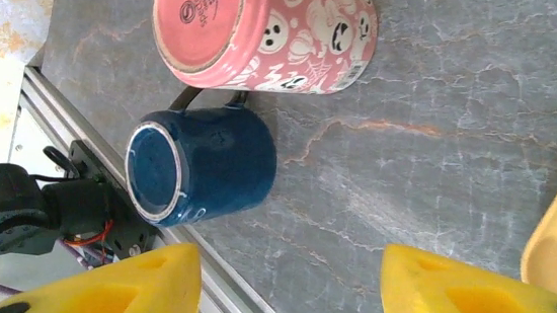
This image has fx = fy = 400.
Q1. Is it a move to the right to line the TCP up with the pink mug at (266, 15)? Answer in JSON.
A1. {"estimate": false}

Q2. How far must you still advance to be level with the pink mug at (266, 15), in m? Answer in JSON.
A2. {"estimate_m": 0.113}

